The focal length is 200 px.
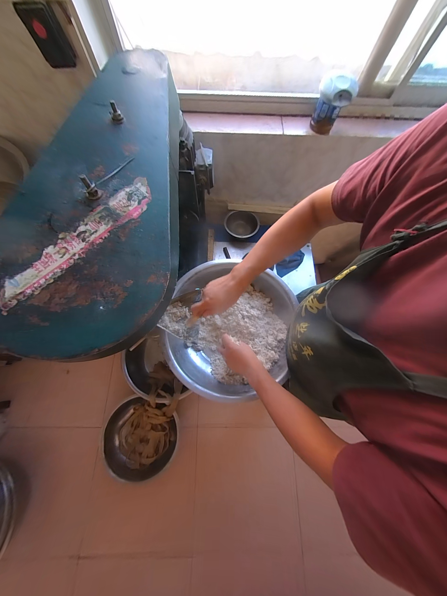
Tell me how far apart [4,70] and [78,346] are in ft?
3.116

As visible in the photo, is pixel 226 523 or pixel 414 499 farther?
pixel 226 523

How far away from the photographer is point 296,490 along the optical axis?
1.248 m

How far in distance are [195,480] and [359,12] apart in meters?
2.134

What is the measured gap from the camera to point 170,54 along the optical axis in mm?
764

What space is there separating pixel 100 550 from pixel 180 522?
0.383 metres

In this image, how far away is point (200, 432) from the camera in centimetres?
122.5

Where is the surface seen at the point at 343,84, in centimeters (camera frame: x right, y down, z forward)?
(37.6, -66.9, 62.0)

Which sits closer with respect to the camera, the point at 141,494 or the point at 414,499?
the point at 414,499

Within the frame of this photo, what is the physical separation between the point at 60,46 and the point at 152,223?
2.124 feet

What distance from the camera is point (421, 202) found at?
21.7cm

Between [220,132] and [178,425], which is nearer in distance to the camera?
[220,132]

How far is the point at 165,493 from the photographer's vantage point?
1119 millimetres

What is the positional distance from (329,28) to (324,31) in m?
0.013

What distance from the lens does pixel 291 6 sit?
0.551 metres

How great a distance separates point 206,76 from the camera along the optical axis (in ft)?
2.265

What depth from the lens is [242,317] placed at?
69.6 cm

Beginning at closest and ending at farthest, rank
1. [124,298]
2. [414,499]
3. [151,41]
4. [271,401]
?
[414,499] < [124,298] < [271,401] < [151,41]

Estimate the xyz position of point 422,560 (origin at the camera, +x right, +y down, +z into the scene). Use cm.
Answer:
(17.9, 23.6, 17.8)

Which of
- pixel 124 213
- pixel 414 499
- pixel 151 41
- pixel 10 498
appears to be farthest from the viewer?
pixel 10 498

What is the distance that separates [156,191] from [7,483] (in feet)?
5.487

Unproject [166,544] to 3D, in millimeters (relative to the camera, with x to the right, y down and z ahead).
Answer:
(-292, 1266, 1015)

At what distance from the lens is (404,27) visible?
595 mm
